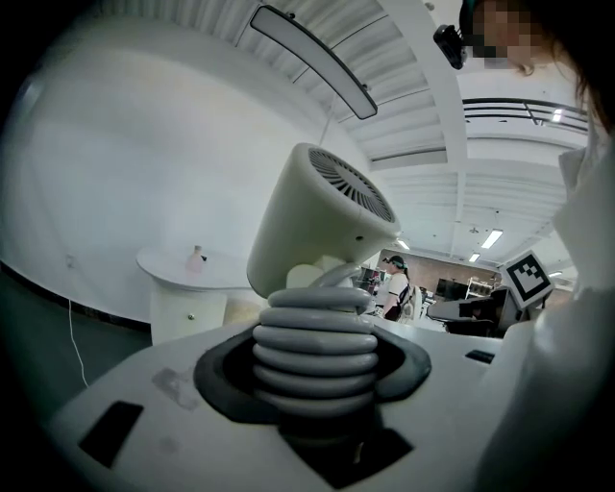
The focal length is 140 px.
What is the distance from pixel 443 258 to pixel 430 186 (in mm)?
4053

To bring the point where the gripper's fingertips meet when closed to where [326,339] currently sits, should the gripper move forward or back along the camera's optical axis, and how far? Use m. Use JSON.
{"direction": "back", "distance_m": 0.046}

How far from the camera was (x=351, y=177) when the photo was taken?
0.101 meters

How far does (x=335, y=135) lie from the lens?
4.765 ft

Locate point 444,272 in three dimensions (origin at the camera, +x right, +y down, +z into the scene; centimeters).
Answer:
(501.6, 100.2, 423.4)

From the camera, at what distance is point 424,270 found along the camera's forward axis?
4828mm

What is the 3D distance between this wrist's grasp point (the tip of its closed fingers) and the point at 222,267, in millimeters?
747

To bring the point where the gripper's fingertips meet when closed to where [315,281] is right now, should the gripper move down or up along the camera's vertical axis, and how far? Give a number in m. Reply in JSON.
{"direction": "up", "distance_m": 0.033}

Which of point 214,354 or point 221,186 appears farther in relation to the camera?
point 221,186

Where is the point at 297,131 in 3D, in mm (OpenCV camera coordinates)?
(-118, -1079, 1156)

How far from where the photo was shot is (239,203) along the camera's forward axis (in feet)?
3.277

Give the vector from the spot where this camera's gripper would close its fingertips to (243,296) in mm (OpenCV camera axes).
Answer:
(-540, 355, 961)

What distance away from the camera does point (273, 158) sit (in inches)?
42.63

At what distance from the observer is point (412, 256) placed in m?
5.235

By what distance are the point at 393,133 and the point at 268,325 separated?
2.085 meters

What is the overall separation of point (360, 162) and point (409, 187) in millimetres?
1147

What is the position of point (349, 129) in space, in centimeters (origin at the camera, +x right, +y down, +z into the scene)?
(49.4, -146.8, 150.7)

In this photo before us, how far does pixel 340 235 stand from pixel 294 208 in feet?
0.100

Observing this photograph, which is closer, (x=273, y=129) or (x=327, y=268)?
(x=327, y=268)

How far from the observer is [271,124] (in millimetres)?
1000

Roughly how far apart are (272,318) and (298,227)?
0.054m

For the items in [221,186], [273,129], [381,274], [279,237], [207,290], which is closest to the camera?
[279,237]

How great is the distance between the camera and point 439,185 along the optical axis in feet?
5.765

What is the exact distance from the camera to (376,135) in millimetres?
1444

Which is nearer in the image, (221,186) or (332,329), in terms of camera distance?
(332,329)

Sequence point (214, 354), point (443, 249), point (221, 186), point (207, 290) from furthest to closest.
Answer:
point (443, 249), point (221, 186), point (207, 290), point (214, 354)

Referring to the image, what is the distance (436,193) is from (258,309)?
10.196ft
